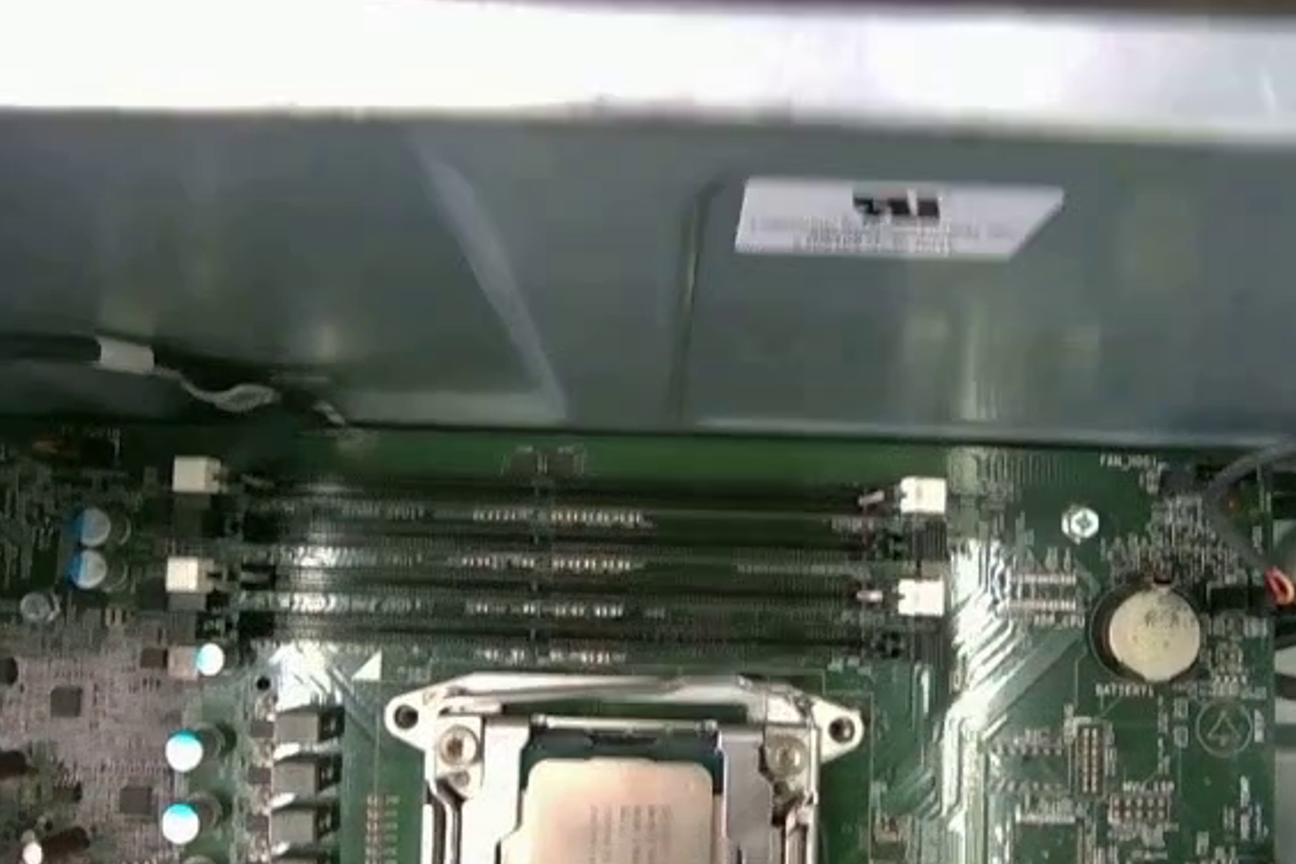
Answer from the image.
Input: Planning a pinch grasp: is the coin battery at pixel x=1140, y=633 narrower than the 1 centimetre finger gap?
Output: Nope
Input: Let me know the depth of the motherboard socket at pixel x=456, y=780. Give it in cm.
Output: 19.4 centimetres.
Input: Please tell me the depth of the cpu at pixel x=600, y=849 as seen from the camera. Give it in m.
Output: Depth: 0.188 metres.
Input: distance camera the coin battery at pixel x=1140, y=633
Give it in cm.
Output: About 19.3 centimetres.
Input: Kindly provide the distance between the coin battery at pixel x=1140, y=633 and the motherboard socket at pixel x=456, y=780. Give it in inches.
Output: It's about 5.9 inches.
